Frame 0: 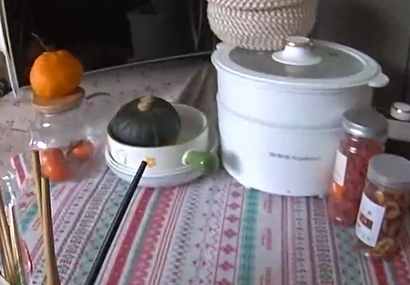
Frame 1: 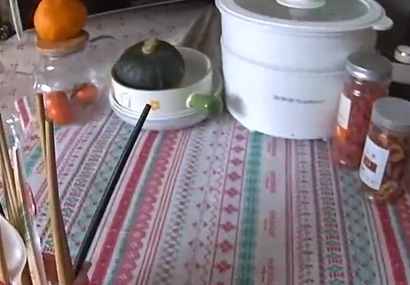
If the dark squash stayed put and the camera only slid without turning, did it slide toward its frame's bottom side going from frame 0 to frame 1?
yes

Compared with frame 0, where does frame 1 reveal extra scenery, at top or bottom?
bottom

